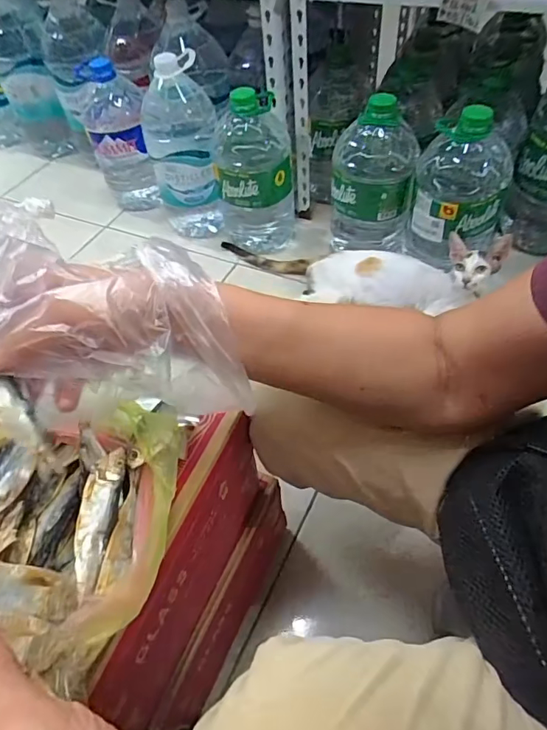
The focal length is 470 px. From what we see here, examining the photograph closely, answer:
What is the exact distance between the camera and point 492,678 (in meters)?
0.31

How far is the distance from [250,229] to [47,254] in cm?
90.1

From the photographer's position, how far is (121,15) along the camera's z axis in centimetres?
111.0

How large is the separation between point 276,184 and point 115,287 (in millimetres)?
801

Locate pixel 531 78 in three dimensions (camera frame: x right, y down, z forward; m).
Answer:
(0.514, -0.570, 0.941)

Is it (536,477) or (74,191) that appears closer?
(536,477)

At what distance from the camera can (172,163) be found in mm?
1030

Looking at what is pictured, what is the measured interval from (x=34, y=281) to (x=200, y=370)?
0.366 feet

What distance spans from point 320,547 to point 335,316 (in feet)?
1.51

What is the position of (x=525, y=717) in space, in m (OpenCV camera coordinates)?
(0.159, 0.222, 0.298)

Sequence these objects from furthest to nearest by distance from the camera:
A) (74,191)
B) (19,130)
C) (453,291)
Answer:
(19,130) > (74,191) > (453,291)

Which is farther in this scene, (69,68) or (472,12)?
(69,68)

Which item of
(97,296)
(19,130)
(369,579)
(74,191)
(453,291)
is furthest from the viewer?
(19,130)

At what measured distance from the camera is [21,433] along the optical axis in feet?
0.93

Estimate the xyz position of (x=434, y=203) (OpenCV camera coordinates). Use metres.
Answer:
(0.284, -0.285, 0.834)

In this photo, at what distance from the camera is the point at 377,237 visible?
0.97m

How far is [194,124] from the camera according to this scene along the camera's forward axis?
3.624 feet

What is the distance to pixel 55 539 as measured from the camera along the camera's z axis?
1.091 feet

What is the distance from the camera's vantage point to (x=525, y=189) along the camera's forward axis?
2.850 feet

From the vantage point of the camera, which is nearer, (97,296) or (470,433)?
(97,296)

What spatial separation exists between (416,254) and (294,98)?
1.330 ft

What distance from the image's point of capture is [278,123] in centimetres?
98.7
